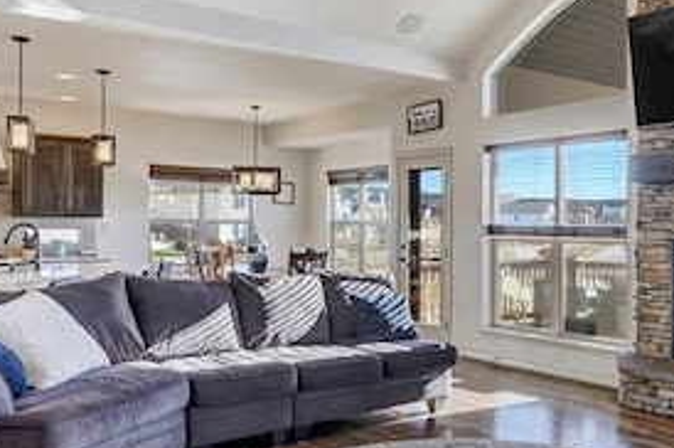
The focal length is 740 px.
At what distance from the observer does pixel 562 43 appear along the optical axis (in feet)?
21.0

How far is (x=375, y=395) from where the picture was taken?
475 cm

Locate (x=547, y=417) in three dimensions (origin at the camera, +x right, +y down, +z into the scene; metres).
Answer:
(1.46, 1.33, 4.90)

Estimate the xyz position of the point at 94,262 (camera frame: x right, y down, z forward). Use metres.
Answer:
(-2.86, 0.47, 9.39)

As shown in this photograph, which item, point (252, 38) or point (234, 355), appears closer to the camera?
point (234, 355)

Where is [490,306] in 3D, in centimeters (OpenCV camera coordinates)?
(154, 81, 710)

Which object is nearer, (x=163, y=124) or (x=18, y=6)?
(x=18, y=6)

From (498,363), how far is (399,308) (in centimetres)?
191

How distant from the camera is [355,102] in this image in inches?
346

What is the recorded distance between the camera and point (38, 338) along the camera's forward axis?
4.00 metres

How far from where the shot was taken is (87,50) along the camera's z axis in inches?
265

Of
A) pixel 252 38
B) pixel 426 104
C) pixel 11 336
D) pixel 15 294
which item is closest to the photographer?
pixel 11 336

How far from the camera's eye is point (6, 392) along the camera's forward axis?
11.5 ft

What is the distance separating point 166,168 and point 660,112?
6964 millimetres

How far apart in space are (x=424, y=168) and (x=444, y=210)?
2.02ft

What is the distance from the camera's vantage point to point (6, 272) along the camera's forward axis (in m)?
6.66

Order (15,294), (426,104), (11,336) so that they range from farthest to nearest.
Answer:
(426,104)
(15,294)
(11,336)

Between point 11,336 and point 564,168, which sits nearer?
point 11,336

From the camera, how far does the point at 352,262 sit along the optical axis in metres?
10.9

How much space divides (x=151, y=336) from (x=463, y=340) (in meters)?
3.51

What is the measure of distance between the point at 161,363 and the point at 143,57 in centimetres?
337

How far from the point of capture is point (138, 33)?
5904mm

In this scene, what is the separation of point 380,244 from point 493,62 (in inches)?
158
